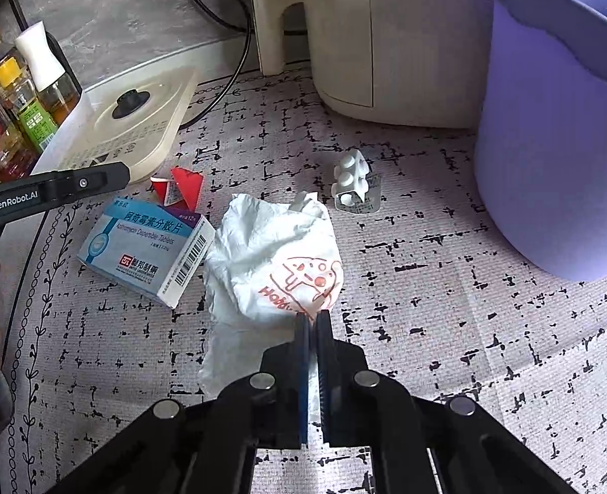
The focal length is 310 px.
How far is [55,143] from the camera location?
12.38 inches

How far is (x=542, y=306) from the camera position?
15.4 centimetres

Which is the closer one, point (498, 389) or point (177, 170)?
point (498, 389)

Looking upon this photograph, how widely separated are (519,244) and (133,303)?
0.881ft

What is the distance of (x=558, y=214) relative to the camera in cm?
12.1

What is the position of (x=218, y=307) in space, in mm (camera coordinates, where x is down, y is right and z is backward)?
(27, -38, -133)

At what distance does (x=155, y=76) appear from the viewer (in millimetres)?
370

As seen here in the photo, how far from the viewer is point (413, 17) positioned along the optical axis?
0.164 m

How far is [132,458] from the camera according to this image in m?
0.051

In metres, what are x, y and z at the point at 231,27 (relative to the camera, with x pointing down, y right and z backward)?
(-0.293, -0.097, -0.332)

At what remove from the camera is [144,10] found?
0.295 metres

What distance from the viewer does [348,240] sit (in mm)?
203

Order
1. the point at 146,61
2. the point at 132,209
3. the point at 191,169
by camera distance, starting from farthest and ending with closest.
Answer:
the point at 146,61, the point at 191,169, the point at 132,209

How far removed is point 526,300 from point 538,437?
8.7 cm

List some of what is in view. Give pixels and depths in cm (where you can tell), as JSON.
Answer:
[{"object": "crumpled white wrapper", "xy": [273, 257], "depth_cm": 12.8}, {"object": "purple bin", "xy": [602, 136]}]

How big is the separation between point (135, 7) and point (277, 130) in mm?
302

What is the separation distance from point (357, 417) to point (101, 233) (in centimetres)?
23.0

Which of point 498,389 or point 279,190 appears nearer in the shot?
point 498,389
